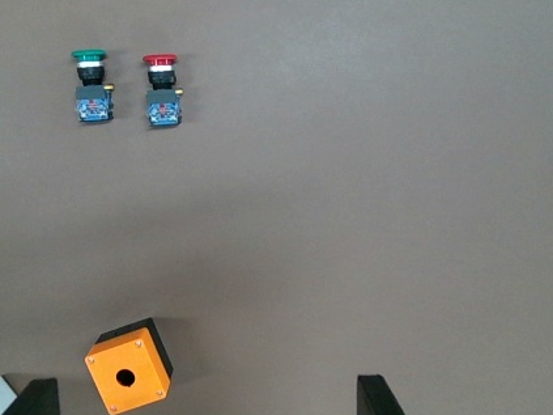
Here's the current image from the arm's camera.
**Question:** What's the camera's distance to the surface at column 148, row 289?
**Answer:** 62.1cm

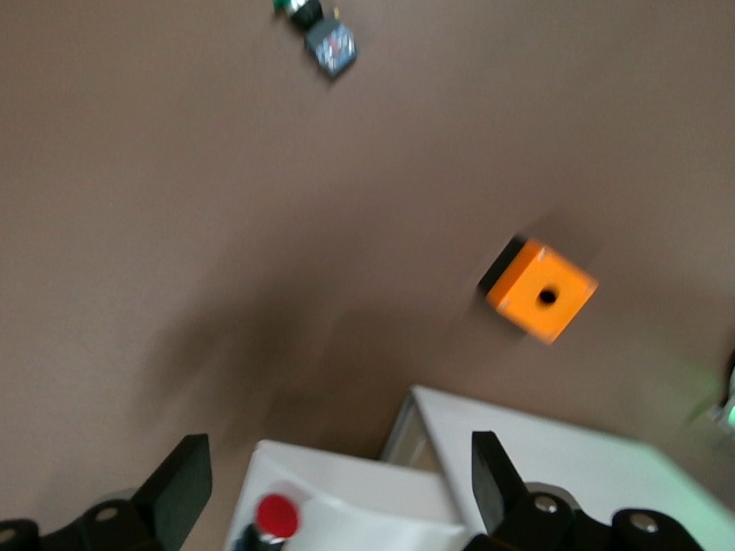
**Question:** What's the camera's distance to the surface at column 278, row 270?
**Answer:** 47.2cm

